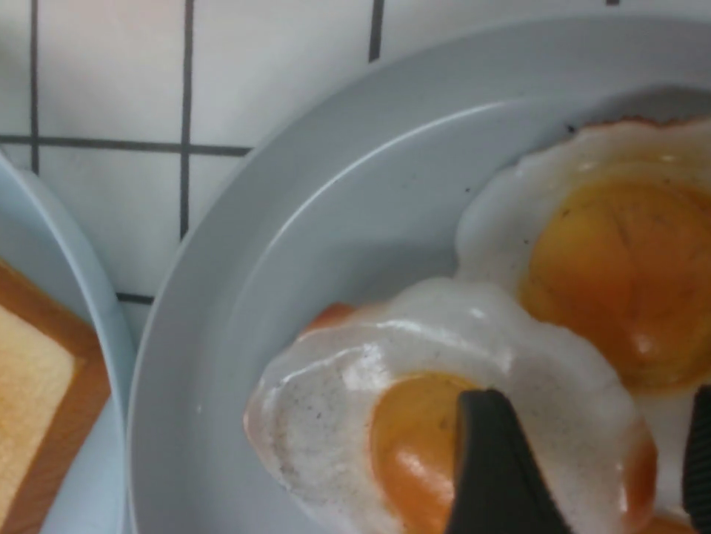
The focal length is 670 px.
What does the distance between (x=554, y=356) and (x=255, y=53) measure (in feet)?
0.327

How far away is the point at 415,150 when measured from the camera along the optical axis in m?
0.148

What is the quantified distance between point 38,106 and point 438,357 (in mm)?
136

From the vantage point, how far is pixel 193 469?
169 millimetres

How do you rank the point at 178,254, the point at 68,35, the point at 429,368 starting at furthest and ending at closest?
the point at 68,35 > the point at 178,254 > the point at 429,368

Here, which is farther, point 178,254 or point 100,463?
point 100,463

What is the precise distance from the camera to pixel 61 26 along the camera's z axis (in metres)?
0.182

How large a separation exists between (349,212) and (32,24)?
0.353 feet

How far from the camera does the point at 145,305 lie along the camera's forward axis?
0.179 m

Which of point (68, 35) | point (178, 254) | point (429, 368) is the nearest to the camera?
point (429, 368)

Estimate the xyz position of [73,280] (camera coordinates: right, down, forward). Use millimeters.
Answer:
(-77, 4, 180)

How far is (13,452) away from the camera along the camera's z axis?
175 mm

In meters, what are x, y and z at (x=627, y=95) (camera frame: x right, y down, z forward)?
(0.051, -0.032, 0.129)

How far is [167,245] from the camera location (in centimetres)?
17.6

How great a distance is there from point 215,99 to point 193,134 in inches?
0.41

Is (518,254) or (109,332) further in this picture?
(109,332)

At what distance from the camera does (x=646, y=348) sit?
0.122m

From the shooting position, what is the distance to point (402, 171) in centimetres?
14.9

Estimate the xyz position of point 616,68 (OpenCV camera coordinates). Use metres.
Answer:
(0.049, -0.037, 0.129)

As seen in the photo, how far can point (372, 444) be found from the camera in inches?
5.14

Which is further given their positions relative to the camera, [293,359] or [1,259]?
[1,259]

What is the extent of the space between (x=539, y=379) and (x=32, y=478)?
13.9cm

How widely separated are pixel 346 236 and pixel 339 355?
0.113 feet
